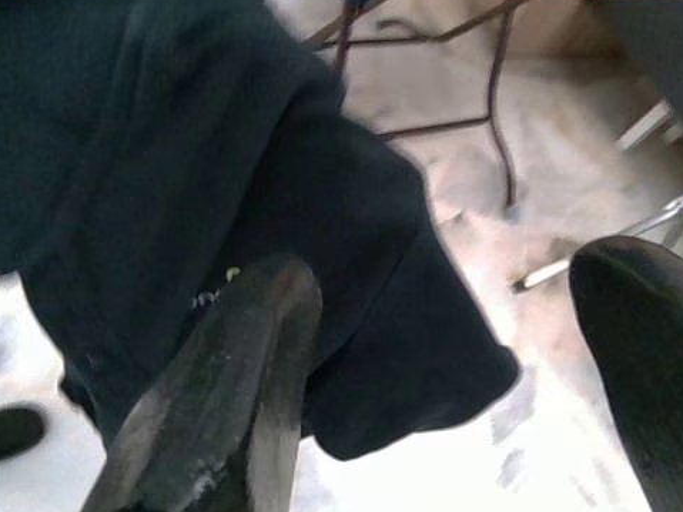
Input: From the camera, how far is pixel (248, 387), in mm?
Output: Roughly 63mm.
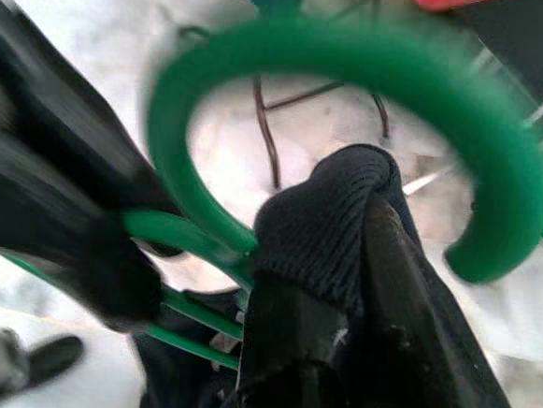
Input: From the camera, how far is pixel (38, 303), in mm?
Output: Roughly 757mm.
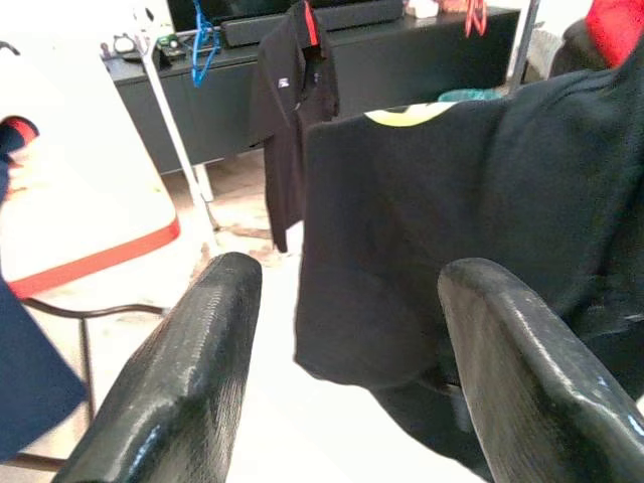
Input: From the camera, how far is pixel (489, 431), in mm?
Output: Roughly 75mm.
